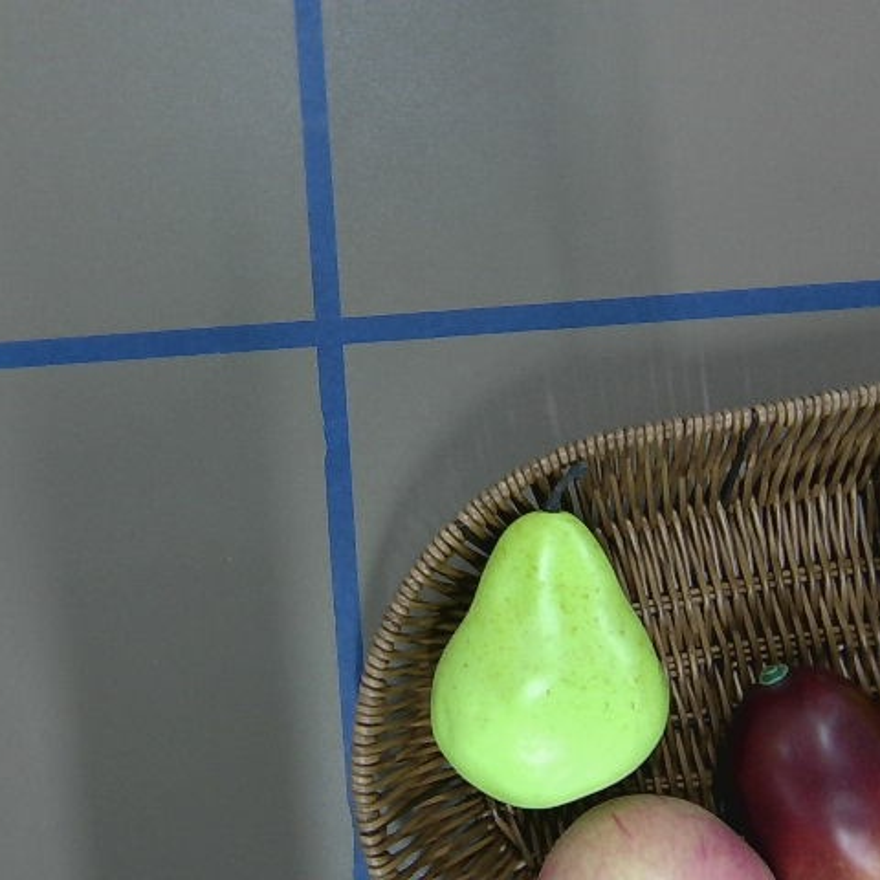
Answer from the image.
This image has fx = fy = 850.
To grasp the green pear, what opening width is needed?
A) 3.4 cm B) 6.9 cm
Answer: B
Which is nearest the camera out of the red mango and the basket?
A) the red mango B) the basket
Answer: A
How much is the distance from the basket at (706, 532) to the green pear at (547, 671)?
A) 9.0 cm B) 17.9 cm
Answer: A
